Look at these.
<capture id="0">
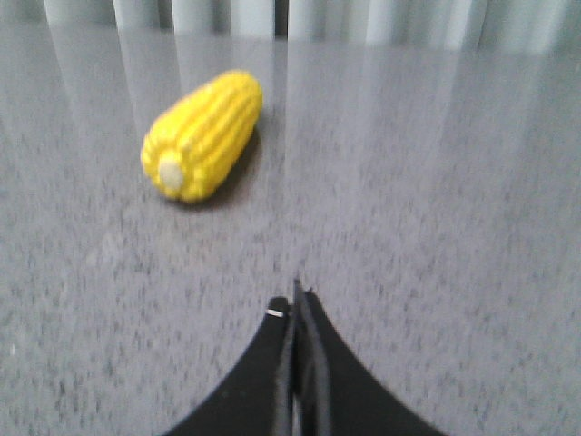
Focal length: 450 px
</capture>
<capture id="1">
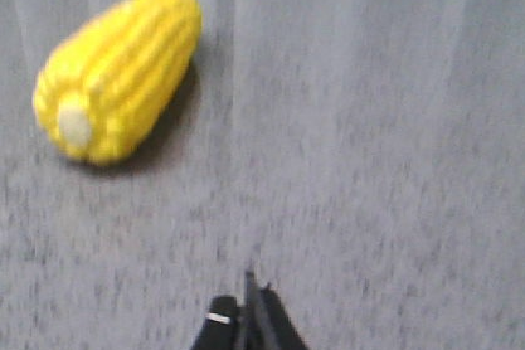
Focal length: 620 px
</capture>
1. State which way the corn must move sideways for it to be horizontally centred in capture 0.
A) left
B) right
B) right
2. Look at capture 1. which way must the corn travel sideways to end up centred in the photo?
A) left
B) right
B) right
